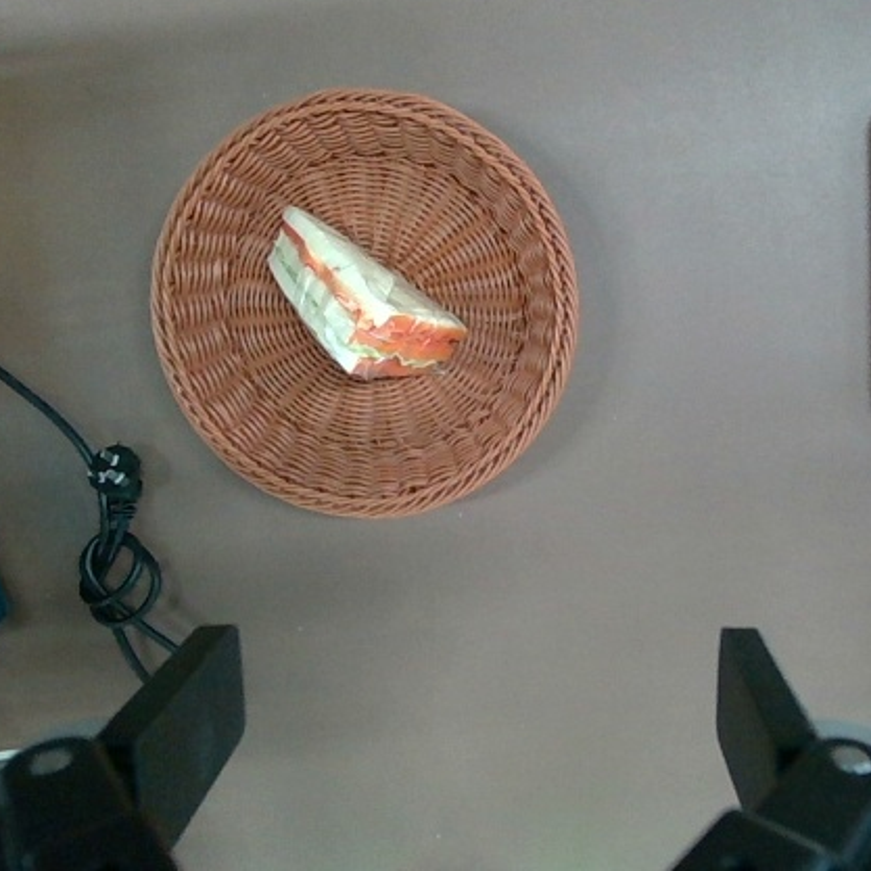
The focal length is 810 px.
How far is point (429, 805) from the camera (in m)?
0.663
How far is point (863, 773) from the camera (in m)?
0.100
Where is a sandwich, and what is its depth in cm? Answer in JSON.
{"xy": [362, 299], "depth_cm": 49.0}
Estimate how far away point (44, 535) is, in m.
0.624
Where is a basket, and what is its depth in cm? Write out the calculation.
Pixel: (498, 431)
Endpoints: (151, 303), (577, 303)
Size in pixels = 577 − 151 = 426 px
Physical size ≈ 29.0 cm
Depth = focal length × physical size / size in pixels = 810 × 29.0 / 426 = 55.1 cm
